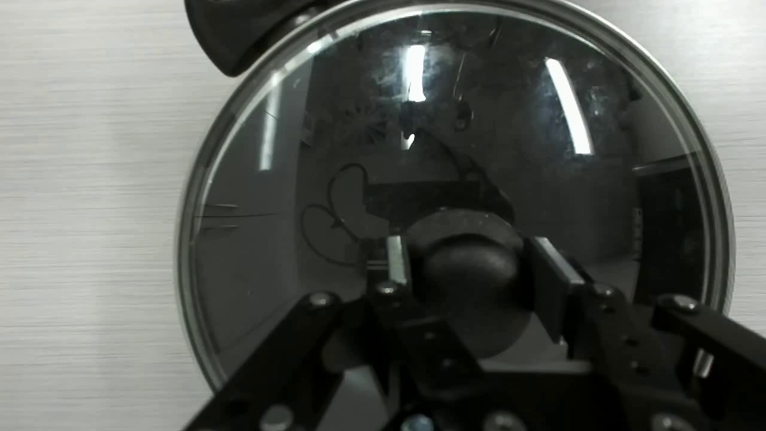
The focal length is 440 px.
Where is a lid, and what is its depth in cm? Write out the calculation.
Location: (434, 108)
Edges: (183, 209), (701, 130)
Span in the image = sqrt((701 - 183)^2 + (209 - 130)^2) = 524 px
Actual span: about 23.1 cm
Distance = focal length * actual span / span in the image = 440 * 23.1 / 524 = 19.4 cm
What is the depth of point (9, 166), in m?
0.320
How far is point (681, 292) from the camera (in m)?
0.198
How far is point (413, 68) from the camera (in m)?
0.188
